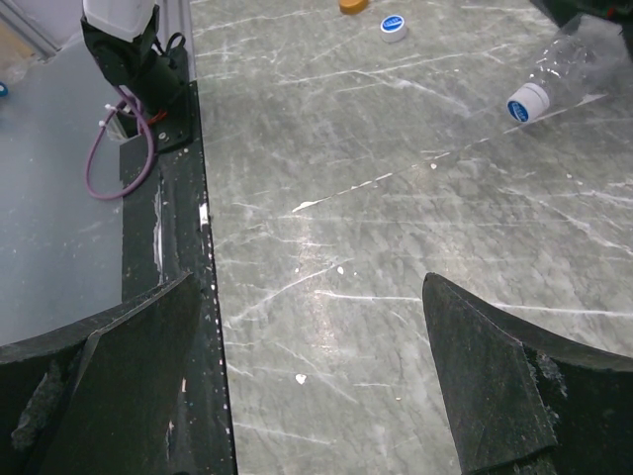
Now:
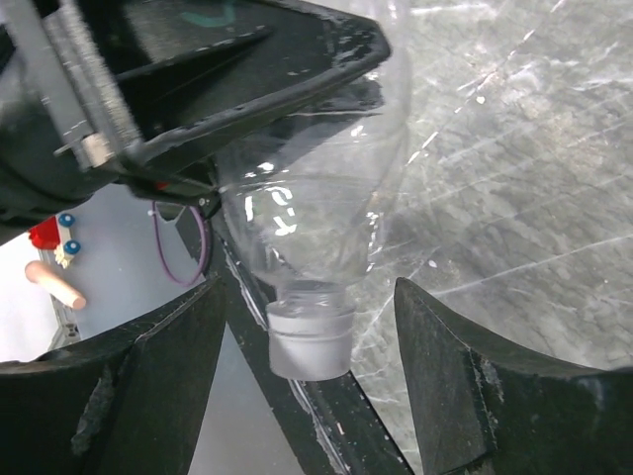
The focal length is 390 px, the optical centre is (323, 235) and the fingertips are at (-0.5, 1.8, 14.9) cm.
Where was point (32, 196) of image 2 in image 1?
out of view
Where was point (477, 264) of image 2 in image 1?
[375, 283]
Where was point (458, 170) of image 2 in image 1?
[394, 208]
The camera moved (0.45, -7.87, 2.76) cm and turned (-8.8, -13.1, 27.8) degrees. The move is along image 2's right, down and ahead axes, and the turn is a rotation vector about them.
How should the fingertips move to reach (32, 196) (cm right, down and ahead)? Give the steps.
Match in image 1: out of view, so can't triangulate
Depth by eye: about 14.4 cm
Right of the camera: about -10.9 cm
Down from the camera: about -1.5 cm
Offset = (right, down, depth) - fingertips = (-10.9, -1.5, 14.4) - (-0.5, 1.8, 14.9) = (-10.4, -3.3, -0.5) cm
If I closed now, would that point be between the fingertips? no
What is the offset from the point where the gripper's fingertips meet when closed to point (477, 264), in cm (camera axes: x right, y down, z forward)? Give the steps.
Match in image 1: (375, 283)
Lens distortion: small
Corrected for the turn = (375, 283) rotated by (8.8, 13.1, -27.8) degrees = (470, 172)
Parallax in y = 172 - 264 = -92 px
Pixels from centre = 172 - 235 = -63 px
Depth = (focal length * move down - pixels from centre * move ahead) / parallax = (390 * (-7.87) - (-63) * 2.76) / (-92) = (-3069.3 - (-173.88)) / (-92) = -2895.42 / (-92) = 31.5 cm
Right of the camera = (x - centre x) * depth / focal length = (477 - 323) * 31.5 / 390 = 12.4 cm
Down from the camera = (y - centre y) * depth / focal length = (264 - 235) * 31.5 / 390 = 2.3 cm
Offset = (right, down, depth) - fingertips = (12.4, 2.3, 31.5) - (-0.5, 1.8, 14.9) = (12.9, 0.5, 16.6) cm
If I closed now, would that point be between the fingertips? no
